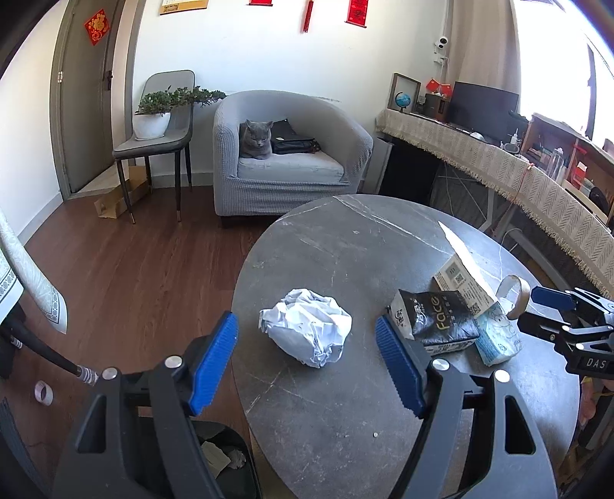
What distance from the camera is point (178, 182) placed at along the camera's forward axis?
40.72 inches

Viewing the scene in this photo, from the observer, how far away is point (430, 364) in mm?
70

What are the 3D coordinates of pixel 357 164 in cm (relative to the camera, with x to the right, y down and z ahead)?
(24.2, -41.3, 101.5)

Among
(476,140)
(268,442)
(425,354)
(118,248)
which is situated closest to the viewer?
(425,354)

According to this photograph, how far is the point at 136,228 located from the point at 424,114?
2049mm

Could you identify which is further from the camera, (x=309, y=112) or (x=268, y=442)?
(x=309, y=112)

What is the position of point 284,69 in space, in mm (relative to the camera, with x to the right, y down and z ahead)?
(-128, -1155, 1139)

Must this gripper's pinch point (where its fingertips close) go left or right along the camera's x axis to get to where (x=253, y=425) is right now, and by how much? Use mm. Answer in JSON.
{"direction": "left", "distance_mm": 29}

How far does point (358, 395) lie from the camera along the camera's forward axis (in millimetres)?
127

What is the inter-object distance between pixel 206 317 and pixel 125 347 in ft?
1.050

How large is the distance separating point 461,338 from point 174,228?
1250 mm

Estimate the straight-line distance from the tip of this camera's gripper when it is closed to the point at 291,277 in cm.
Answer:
7.5

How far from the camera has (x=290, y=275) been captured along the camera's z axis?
20.5 centimetres

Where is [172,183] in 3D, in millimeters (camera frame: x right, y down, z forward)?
(-939, -504, 1429)

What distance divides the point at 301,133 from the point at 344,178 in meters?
0.431

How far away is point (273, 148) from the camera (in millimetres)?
1046

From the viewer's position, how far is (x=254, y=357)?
139 mm

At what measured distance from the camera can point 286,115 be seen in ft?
4.072

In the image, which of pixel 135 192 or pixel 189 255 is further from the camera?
pixel 135 192

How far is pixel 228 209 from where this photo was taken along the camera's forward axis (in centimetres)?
102.5

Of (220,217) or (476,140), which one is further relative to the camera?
(220,217)

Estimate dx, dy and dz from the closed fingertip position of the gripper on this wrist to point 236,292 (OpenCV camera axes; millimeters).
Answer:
(-54, -4, 49)

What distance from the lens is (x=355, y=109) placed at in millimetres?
1399

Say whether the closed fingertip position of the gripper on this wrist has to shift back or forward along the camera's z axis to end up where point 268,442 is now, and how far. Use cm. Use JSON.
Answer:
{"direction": "back", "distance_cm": 3.3}

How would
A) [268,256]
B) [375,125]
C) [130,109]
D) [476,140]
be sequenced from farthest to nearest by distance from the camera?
[375,125] → [130,109] → [476,140] → [268,256]

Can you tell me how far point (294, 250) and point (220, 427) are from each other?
292mm

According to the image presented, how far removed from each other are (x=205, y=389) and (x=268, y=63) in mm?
1610
